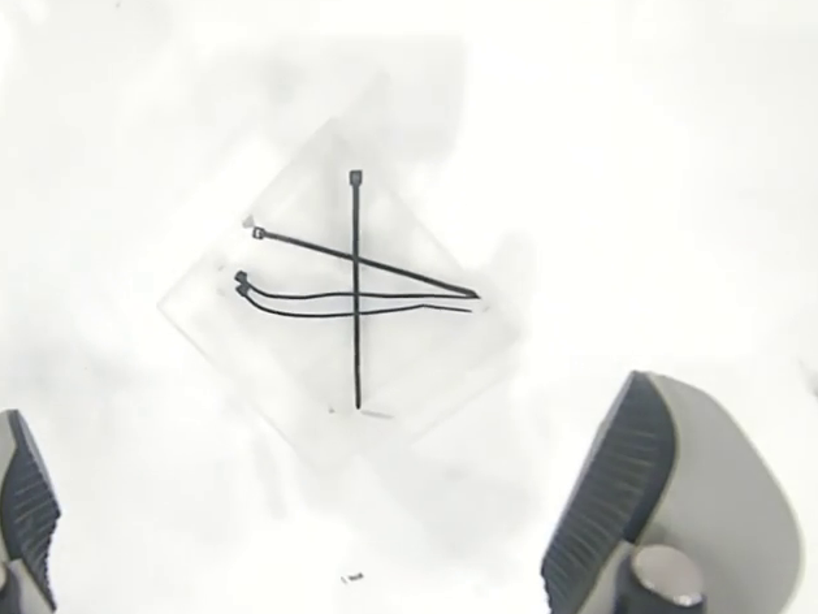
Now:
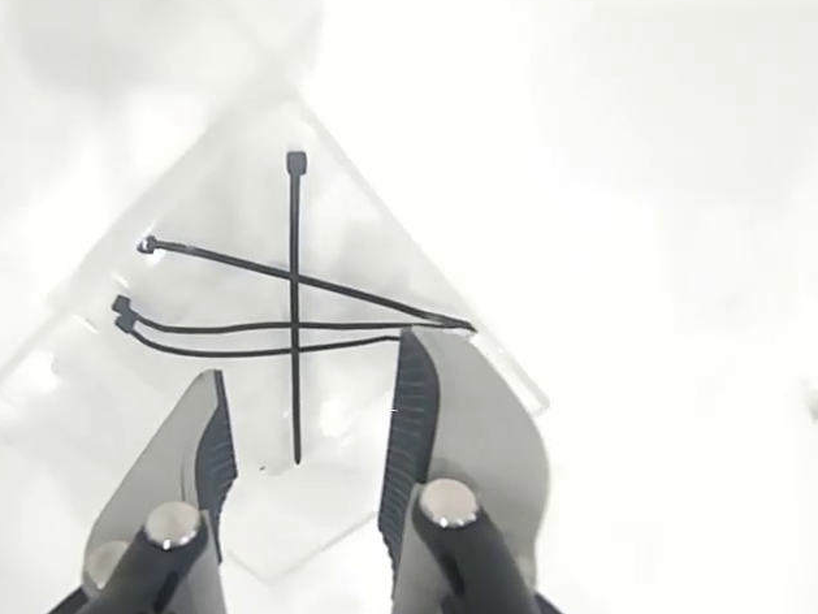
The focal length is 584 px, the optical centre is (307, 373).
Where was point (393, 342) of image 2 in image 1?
[429, 311]
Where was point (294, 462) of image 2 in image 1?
[355, 406]
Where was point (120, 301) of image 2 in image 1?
[240, 274]
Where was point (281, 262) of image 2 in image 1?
[347, 248]
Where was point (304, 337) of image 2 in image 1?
[363, 304]
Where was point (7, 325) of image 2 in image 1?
[167, 289]
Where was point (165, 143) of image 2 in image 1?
[275, 167]
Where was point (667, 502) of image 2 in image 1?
hidden
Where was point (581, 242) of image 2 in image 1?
[572, 234]
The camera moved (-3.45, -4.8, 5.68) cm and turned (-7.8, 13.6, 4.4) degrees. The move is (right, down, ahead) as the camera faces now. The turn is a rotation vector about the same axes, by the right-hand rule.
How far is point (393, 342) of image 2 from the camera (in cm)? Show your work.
Same point in image 1: (429, 311)
Lens distortion: small
Corrected for the turn = (429, 311) rotated by (7.8, -13.6, -4.4) degrees = (282, 227)
Disparity in y = 227 − 342 = -115 px
Pixels from centre = 227 − 373 = -146 px
Depth = (focal length × move down − pixels from centre × move ahead) / disparity = (584 × (-4.8) − (-146) × 5.68) / (-115) = (-2803.2 − (-829.28)) / (-115) = -1973.92 / (-115) = 17.2 cm
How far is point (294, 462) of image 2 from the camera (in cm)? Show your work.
Same point in image 1: (355, 406)
Lens distortion: small
Corrected for the turn = (355, 406) rotated by (7.8, -13.6, -4.4) degrees = (215, 328)
Disparity in y = 328 − 462 = -134 px
Pixels from centre = 328 − 373 = -45 px
Depth = (focal length × move down − pixels from centre × move ahead) / disparity = (584 × (-4.8) − (-45) × 5.68) / (-134) = (-2803.2 − (-255.6)) / (-134) = -2547.6 / (-134) = 19.0 cm
